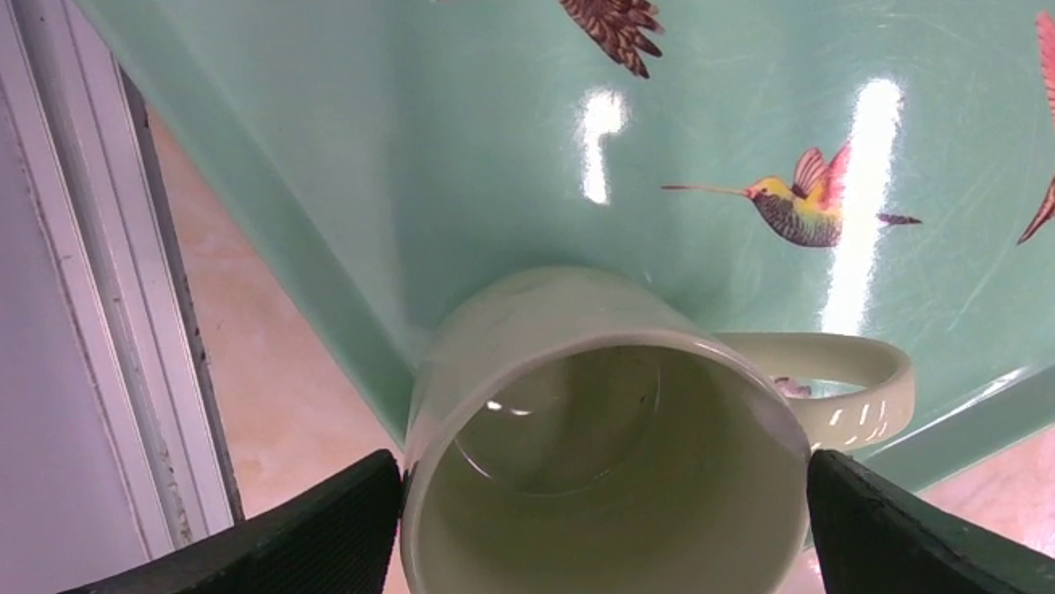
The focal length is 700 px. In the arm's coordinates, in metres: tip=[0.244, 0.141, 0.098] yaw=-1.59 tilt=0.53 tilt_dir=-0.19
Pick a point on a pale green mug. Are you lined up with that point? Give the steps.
Pale green mug: pixel (608, 436)
Where the gripper would land: (580, 365)
Offset right in the picture ≈ 0.008 m
Offset up in the picture ≈ -0.023 m
Picture right, in the arm's axes = (cos(yaw), sin(yaw)) = (cos(-1.59), sin(-1.59)) = (-0.019, -1.000)
Picture up, in the arm's axes = (-sin(yaw), cos(yaw)) = (1.000, -0.019)
Move = offset right · picture right + offset up · picture up = 0.008 · (-0.019, -1.000) + (-0.023) · (1.000, -0.019) = (-0.023, -0.008) m
Goal = tip + move = (0.244, 0.141) + (-0.023, -0.008) = (0.221, 0.133) m
Length of the move = √((-0.023)² + (-0.008)²) = 0.024 m
Lined up (within 0.02 m)? 0.024 ≥ 0.02, so no
